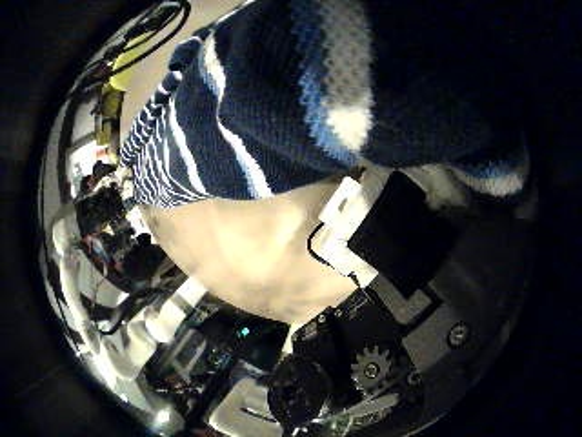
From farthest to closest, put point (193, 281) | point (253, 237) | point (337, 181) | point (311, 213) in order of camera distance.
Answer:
point (193, 281)
point (253, 237)
point (311, 213)
point (337, 181)

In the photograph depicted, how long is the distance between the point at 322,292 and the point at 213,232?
18.4cm

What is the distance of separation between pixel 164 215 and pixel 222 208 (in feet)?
0.720

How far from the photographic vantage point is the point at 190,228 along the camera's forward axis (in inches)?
8.75

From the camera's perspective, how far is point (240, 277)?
0.234m

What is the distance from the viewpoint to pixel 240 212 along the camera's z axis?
156mm

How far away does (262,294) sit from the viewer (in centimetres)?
23.6

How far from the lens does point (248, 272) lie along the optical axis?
214mm

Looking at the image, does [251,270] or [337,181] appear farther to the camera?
[251,270]

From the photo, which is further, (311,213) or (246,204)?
(246,204)

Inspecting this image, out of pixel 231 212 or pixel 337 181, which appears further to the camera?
pixel 231 212

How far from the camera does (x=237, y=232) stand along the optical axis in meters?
0.175

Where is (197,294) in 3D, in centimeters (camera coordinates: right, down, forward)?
(-34.9, 31.1, 43.0)

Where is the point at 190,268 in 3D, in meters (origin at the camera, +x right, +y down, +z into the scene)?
(-0.288, 0.161, 0.340)

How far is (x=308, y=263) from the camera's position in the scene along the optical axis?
15.7 cm

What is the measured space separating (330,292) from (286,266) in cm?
7.2

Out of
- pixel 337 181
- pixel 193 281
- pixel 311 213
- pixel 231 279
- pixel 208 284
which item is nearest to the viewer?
pixel 337 181

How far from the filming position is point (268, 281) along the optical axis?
0.206m

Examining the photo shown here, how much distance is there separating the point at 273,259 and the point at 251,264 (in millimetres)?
47

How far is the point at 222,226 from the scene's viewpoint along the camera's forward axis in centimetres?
18.1

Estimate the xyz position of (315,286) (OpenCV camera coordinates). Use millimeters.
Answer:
(40, 99, 174)

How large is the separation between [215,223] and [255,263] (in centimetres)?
8.2

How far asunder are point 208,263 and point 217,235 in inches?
4.48
